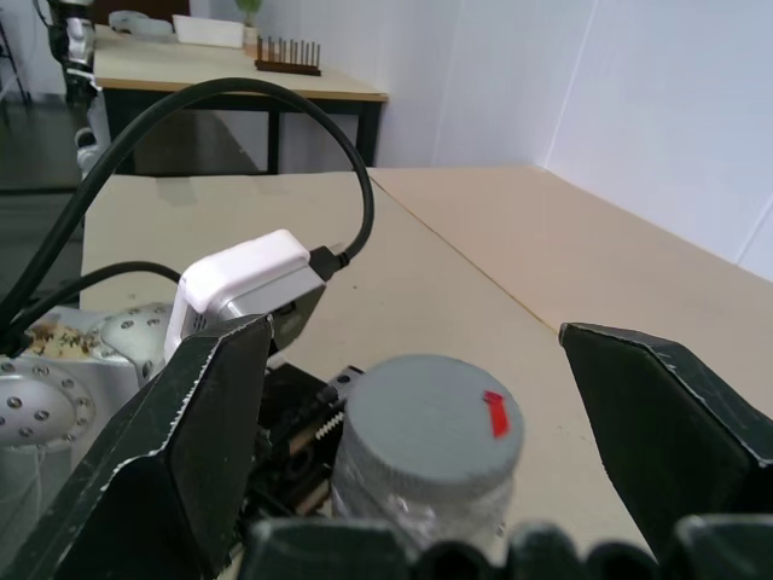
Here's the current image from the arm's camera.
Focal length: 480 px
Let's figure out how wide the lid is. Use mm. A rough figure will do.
47 millimetres
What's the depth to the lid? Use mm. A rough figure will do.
125 millimetres
